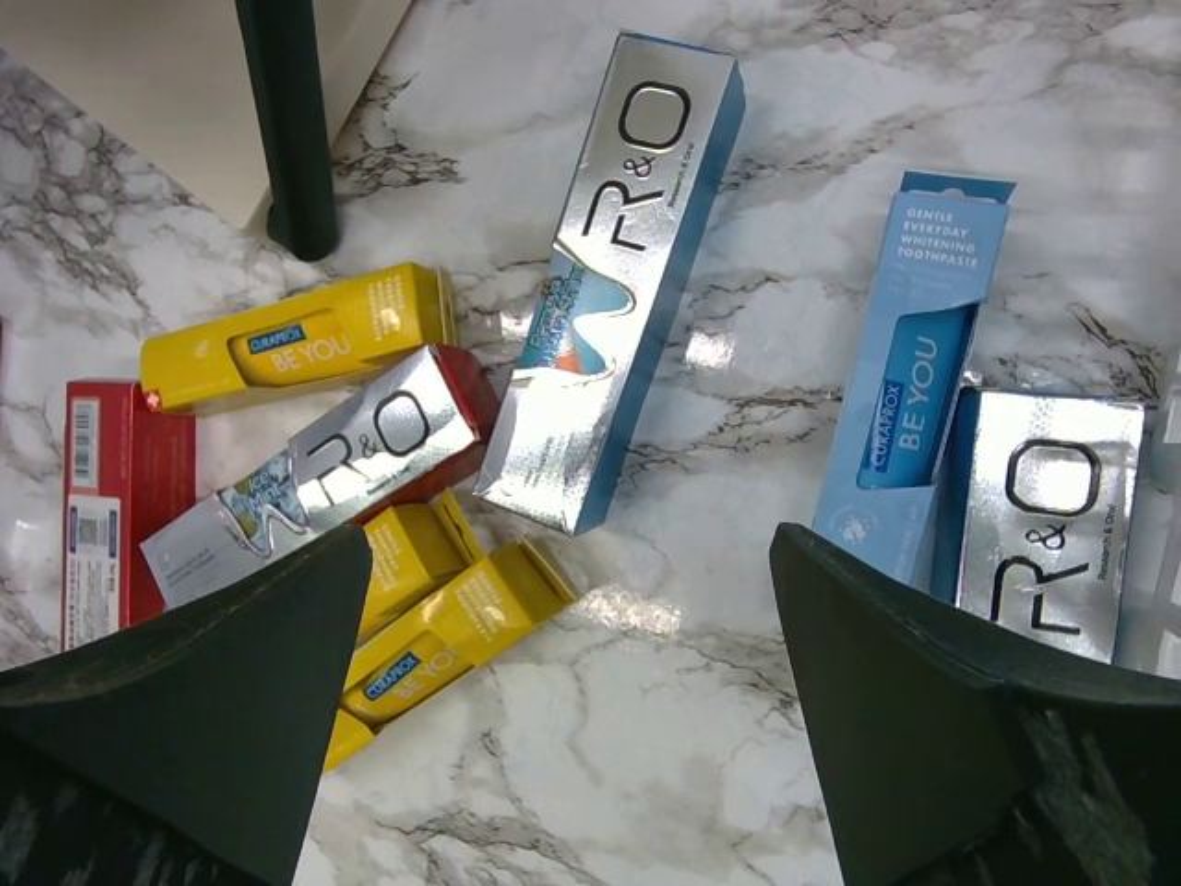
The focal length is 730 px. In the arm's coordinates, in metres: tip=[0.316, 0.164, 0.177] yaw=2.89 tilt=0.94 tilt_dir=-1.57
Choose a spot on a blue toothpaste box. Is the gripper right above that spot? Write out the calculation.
Blue toothpaste box: pixel (945, 226)
Spot straight below the gripper: (707, 501)
Gap right in the image ≈ 0.088 m
Gap up in the image ≈ 0.095 m
Image right, in the arm's axes = (cos(yaw), sin(yaw)) = (cos(2.89), sin(2.89)) = (-0.969, 0.249)
Image up, in the arm's axes = (-sin(yaw), cos(yaw)) = (-0.249, -0.969)
Move = gap right · image right + gap up · image up = 0.088 · (-0.969, 0.249) + 0.095 · (-0.249, -0.969) = (-0.109, -0.070) m
Goal = tip + move = (0.316, 0.164) + (-0.109, -0.070) = (0.207, 0.094) m
Distance to move = √((-0.109)² + (-0.070)²) = 0.130 m
Lined up (within 0.02 m)? 0.130 ≥ 0.02, so no
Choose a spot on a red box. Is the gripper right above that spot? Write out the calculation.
Red box: pixel (130, 480)
Spot straight below the gripper: (707, 501)
Gap right in the image ≈ -0.275 m
Gap up in the image ≈ 0.011 m
Image right, in the arm's axes = (cos(yaw), sin(yaw)) = (cos(2.89), sin(2.89)) = (-0.969, 0.249)
Image up, in the arm's axes = (-sin(yaw), cos(yaw)) = (-0.249, -0.969)
Move = gap right · image right + gap up · image up = -0.275 · (-0.969, 0.249) + 0.011 · (-0.249, -0.969) = (0.264, -0.079) m
Goal = tip + move = (0.316, 0.164) + (0.264, -0.079) = (0.580, 0.085) m
Distance to move = √(0.264² + (-0.079)²) = 0.276 m
Lined up (within 0.02 m)? 0.276 ≥ 0.02, so no
